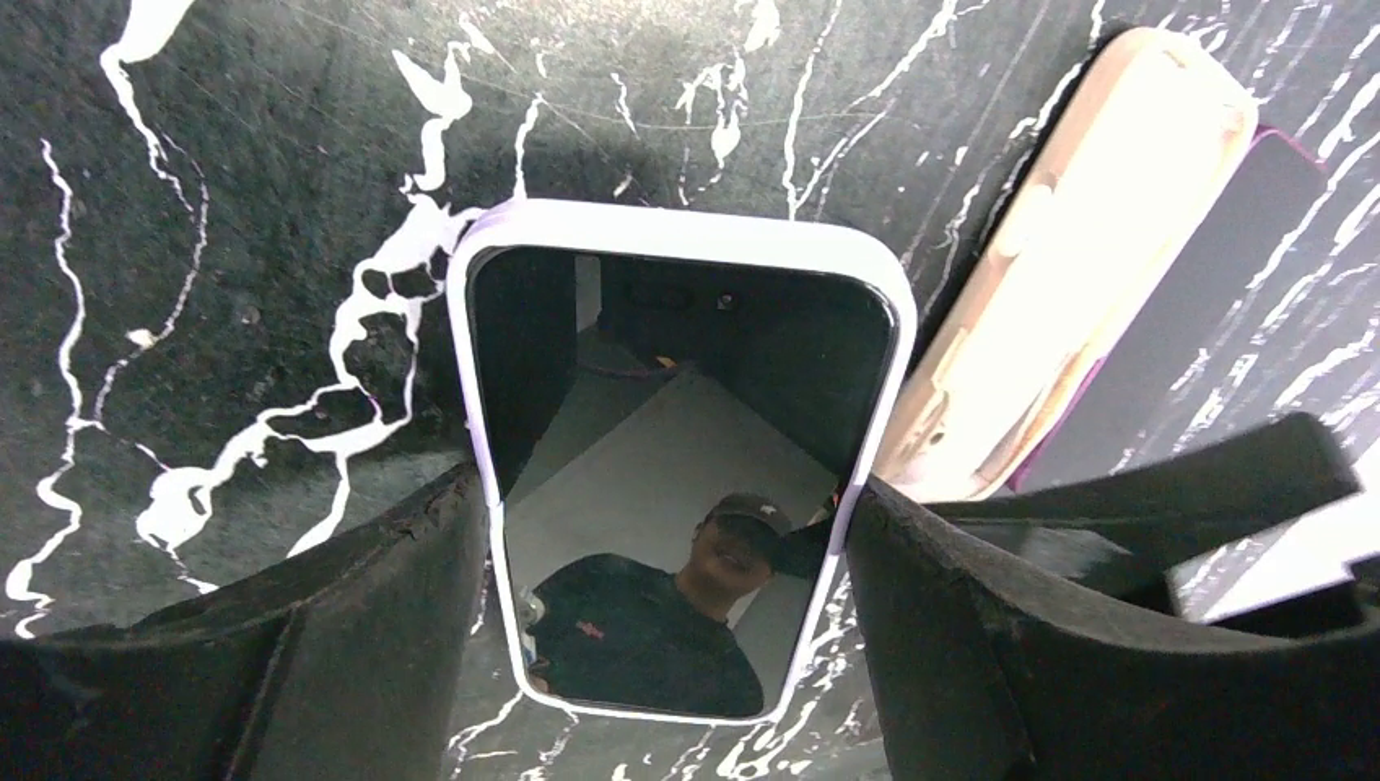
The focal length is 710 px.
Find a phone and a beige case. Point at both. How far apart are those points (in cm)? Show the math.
Phone: at (687, 340), depth ≈ 11.9 cm
Beige case: at (1148, 145), depth ≈ 19.4 cm
Gap across the image ≈ 14.3 cm
Depth gap = 19.4 − 11.9 = 7.5 cm
Total distance = √(gap across the image² + depth gap²) = √(14.3² + 7.5²) = 16.1 cm
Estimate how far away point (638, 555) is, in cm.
15.1
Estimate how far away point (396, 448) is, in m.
0.151
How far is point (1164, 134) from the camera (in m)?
0.194
